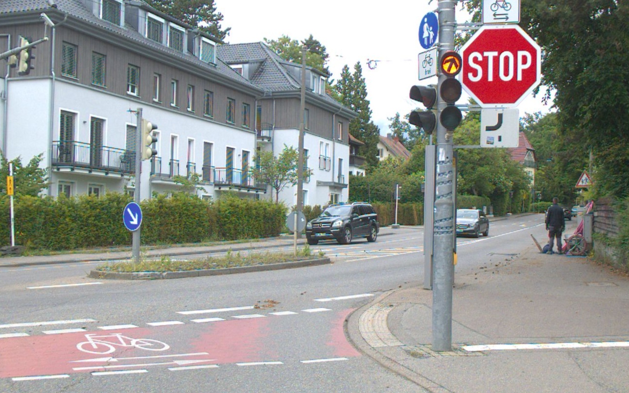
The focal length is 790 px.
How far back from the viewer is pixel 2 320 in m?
10.4

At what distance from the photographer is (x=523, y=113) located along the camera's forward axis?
8.97m

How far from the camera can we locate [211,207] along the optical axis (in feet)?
133

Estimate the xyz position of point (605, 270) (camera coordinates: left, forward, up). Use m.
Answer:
(-6.86, 18.65, -1.66)

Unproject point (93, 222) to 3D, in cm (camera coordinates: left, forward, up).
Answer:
(829, 2963, -93)

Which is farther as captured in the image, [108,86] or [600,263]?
[108,86]

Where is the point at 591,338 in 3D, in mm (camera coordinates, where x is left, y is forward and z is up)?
(-3367, 9602, -1652)

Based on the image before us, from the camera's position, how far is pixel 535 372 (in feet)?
25.0

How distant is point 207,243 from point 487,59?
2615cm

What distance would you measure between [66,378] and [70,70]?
31.7 meters

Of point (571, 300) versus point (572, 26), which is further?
point (572, 26)

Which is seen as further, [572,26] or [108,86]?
[108,86]

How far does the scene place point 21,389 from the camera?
6.64 metres

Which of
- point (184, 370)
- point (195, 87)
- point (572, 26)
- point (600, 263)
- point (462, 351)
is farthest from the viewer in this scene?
point (195, 87)

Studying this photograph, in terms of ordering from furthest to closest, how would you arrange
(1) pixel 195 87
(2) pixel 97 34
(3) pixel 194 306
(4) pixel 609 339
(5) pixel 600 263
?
(1) pixel 195 87
(2) pixel 97 34
(5) pixel 600 263
(3) pixel 194 306
(4) pixel 609 339

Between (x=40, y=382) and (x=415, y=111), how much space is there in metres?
4.86

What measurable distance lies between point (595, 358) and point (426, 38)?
3.86m

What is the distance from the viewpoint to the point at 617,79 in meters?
18.4

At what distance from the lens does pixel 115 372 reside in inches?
291

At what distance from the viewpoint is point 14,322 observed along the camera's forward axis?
33.5ft

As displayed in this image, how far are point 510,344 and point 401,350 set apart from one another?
1297mm

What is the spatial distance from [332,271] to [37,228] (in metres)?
13.3

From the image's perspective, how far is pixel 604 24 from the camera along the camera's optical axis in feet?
63.0
